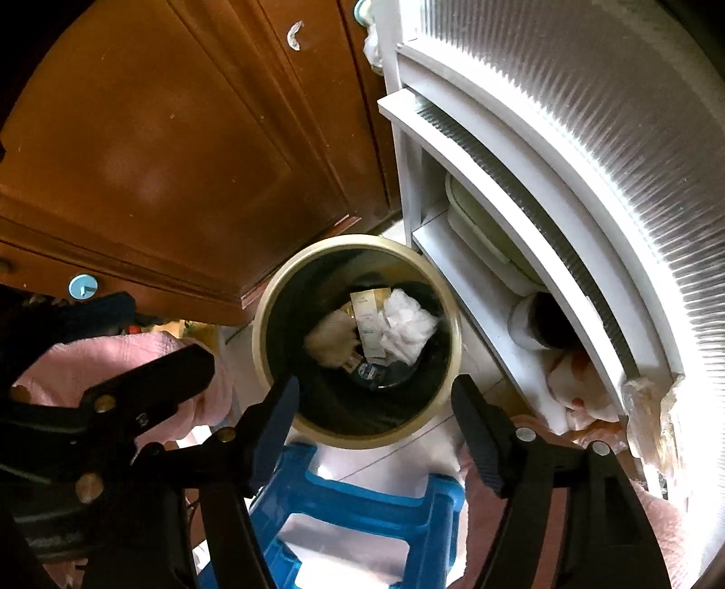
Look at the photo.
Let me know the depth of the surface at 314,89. About 18.7 cm from the camera.
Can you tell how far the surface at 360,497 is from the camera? Close to 34.5 cm.
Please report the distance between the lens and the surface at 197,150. Close to 17.6 cm.
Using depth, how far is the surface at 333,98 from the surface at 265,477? ~28.8 cm
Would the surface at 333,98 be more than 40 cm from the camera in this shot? nope
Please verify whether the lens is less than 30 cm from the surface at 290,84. yep
